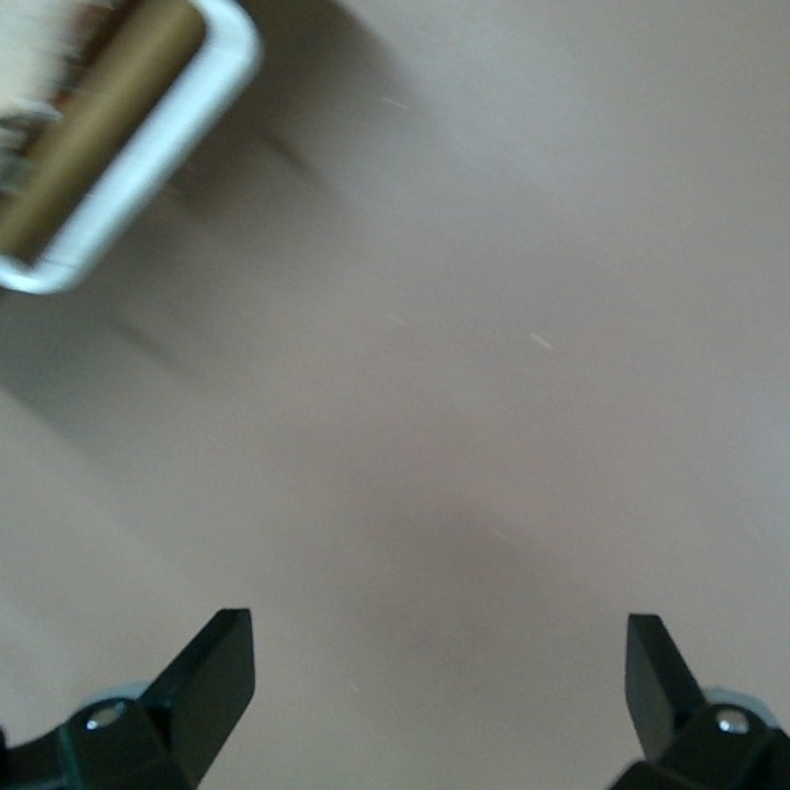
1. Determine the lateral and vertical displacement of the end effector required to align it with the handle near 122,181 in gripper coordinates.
15.8 cm left, 14.4 cm up
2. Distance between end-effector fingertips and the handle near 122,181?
26.1 cm
